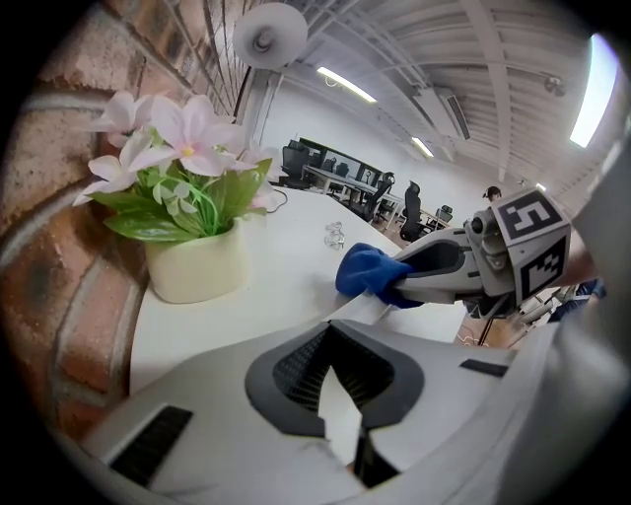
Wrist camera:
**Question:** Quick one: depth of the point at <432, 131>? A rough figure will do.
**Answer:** around 2.8m

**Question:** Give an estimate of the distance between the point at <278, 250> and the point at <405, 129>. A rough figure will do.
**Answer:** around 5.1m

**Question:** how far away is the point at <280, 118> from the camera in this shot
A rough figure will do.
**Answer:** around 2.6m

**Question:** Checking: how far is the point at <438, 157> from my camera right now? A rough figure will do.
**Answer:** around 3.7m

